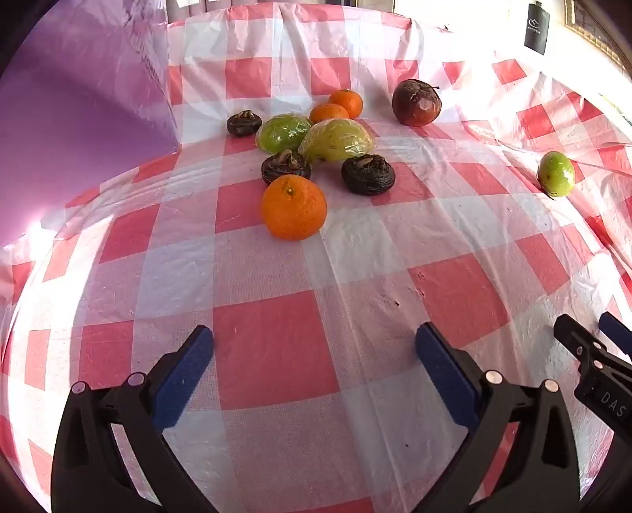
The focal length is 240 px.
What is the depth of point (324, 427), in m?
0.09
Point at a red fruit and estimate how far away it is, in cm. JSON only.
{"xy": [415, 98], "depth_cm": 22.8}
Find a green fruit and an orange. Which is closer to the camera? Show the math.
Green fruit: at (281, 132), depth ≈ 19.8 cm
Orange: at (292, 203), depth ≈ 13.0 cm
Compare the depths: 13.0 < 19.8
Closer: orange
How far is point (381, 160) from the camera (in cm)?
16.3
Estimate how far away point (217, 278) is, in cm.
13.5
